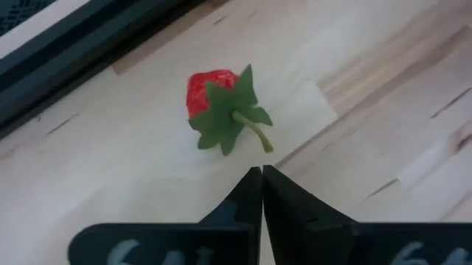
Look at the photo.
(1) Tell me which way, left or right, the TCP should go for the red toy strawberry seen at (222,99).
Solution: left
